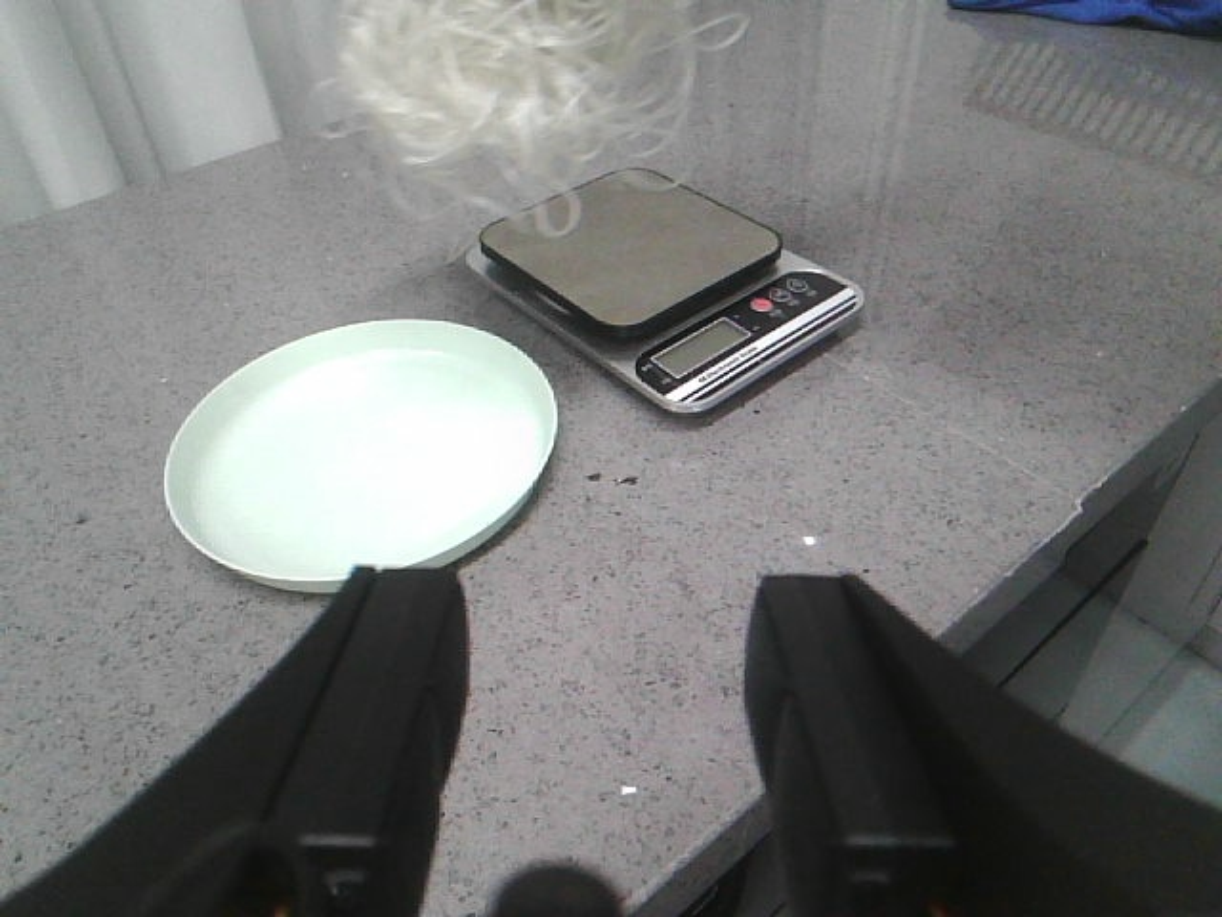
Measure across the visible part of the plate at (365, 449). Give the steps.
Actual span ≈ 17.9 cm
Opposite edges: (164, 501), (555, 407)
Span in the image = √((555 − 164)² + (501 − 407)²) = 402 px
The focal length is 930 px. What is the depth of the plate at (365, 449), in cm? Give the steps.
Depth = focal length × actual span / span in the image = 930 × 17.9 / 402 = 41.4 cm
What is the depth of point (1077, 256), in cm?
57.4
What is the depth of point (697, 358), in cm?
47.7
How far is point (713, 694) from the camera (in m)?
0.356
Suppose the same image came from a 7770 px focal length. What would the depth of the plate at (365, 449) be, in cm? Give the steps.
Depth = focal length × actual span / span in the image = 7770 × 17.9 / 402 = 346.0 cm
